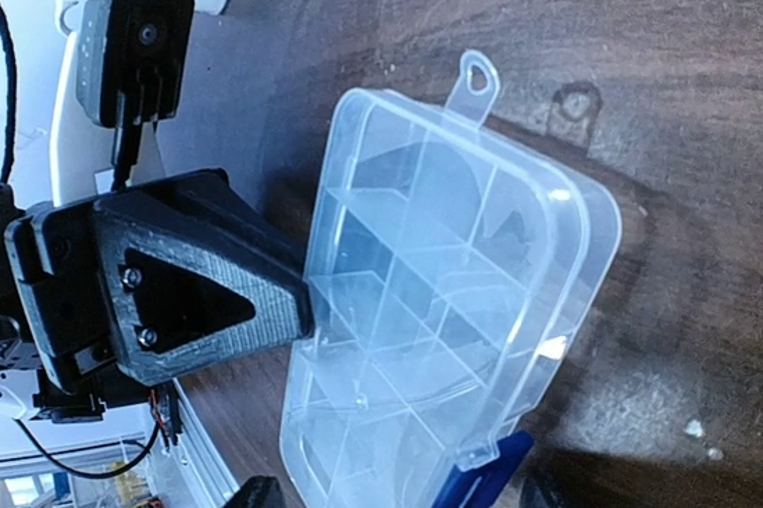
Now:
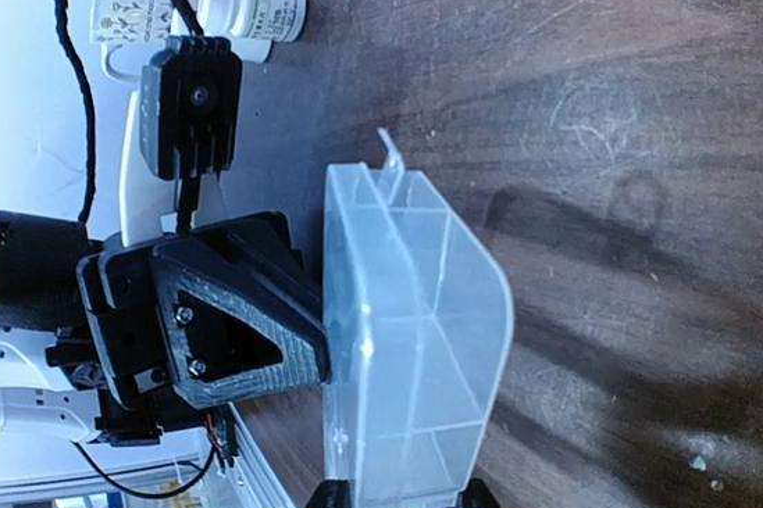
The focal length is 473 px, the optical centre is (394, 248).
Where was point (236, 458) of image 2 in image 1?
[180, 436]
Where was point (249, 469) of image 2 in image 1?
[193, 447]
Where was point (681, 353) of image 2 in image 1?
[675, 298]
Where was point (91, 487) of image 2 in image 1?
[37, 467]
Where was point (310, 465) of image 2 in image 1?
[253, 441]
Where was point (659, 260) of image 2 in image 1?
[648, 191]
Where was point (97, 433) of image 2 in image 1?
[37, 410]
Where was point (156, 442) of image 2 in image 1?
[99, 418]
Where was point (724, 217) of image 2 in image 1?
[724, 141]
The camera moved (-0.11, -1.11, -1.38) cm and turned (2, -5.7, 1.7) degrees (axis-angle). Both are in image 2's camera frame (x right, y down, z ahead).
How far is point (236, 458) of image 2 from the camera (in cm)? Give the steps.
Same point in image 1: (180, 436)
Lens distortion: too large to triangulate
Depth ≈ 42.9 cm
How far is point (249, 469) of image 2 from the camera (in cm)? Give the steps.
Same point in image 1: (193, 447)
Lens distortion: too large to triangulate
Depth ≈ 39.4 cm
